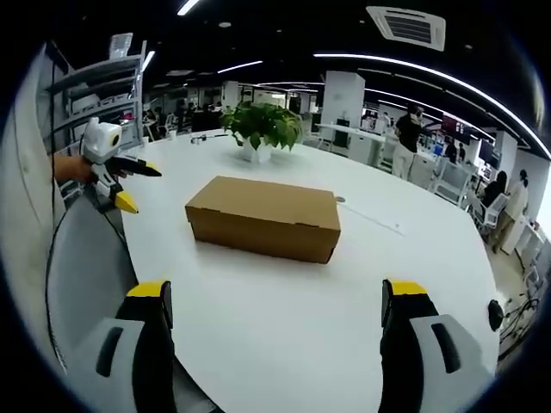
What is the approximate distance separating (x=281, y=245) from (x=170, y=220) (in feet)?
0.997

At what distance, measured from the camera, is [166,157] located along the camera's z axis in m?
0.921

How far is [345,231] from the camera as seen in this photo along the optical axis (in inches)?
17.18

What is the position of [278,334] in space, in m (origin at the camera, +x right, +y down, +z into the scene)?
(0.003, 0.192, 0.216)

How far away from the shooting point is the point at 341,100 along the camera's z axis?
4.718 m

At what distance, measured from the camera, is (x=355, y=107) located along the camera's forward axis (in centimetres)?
461.8

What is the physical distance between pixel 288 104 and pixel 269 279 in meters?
6.426

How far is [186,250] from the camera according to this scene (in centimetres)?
34.3

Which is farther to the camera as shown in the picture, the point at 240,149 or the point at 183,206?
the point at 240,149

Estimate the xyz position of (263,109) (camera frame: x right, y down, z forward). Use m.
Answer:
(-0.052, -0.393, 0.689)

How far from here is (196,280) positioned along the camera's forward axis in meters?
0.283

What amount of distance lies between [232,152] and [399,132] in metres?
2.404

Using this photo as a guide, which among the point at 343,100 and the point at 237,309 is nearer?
the point at 237,309

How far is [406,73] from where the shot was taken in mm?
2792

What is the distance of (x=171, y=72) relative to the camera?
13.820 feet

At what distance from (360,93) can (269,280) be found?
6.173 meters
